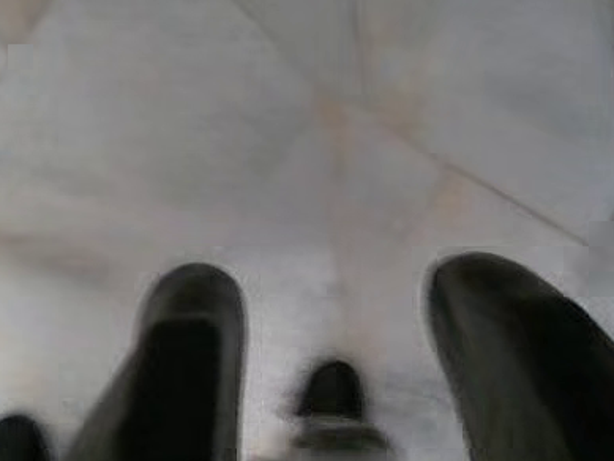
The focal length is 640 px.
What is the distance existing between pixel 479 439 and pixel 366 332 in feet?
1.854

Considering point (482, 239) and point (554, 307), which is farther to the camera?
point (482, 239)

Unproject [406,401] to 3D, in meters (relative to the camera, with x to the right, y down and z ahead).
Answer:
(0.097, 0.170, 0.631)

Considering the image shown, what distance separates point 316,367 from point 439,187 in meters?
0.222

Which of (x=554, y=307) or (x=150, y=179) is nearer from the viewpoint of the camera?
(x=554, y=307)

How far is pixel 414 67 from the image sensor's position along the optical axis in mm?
689

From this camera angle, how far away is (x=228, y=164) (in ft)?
2.196

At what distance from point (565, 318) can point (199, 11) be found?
0.681 metres

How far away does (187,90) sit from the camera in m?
0.683

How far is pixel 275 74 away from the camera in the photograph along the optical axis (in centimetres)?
68.6

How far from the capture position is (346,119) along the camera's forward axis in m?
0.679

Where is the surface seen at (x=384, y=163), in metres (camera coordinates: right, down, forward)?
(0.078, -0.068, 0.671)

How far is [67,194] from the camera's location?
2.180 ft

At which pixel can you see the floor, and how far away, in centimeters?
[228, 130], 67.5 centimeters

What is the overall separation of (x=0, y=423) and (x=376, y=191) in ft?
1.366

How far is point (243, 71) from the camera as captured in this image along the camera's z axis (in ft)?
2.252

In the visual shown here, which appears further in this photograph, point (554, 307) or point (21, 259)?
point (21, 259)

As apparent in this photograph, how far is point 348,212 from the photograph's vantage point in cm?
66.2
